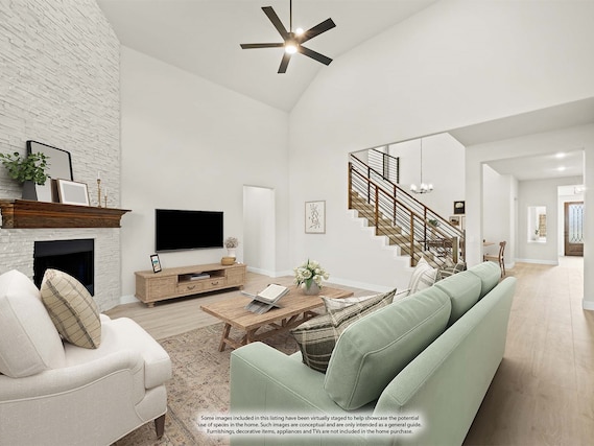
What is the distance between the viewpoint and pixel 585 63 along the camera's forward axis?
318 centimetres

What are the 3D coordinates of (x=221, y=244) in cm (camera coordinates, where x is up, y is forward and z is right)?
(-44, 577, -149)

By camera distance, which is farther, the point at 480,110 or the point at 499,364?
the point at 480,110

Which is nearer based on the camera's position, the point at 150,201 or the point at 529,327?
the point at 529,327

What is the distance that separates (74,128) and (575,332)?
6484 millimetres

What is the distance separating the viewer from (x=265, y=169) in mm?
6628

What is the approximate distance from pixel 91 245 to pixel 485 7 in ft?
20.9

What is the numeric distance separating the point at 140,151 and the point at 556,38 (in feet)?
19.9

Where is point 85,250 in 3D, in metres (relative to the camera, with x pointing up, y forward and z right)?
(-0.35, 3.86, -2.77)

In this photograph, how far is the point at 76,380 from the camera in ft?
4.64

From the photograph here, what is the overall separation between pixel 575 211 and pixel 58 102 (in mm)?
15453

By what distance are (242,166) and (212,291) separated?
2687 millimetres

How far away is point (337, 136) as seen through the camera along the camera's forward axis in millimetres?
5953

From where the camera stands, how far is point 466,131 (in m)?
4.28

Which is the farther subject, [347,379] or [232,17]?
[232,17]

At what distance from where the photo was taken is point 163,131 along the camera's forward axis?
507 centimetres

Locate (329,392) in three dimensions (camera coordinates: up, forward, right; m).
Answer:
(-0.61, 1.03, 0.12)

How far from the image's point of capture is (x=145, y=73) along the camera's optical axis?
4.88 metres

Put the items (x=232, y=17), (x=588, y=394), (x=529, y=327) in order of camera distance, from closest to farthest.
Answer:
(x=588, y=394) → (x=529, y=327) → (x=232, y=17)

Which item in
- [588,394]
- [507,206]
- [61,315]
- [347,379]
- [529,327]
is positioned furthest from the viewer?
[507,206]

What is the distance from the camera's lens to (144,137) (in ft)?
15.9

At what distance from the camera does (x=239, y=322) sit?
93.5 inches

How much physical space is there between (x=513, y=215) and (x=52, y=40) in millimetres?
10706
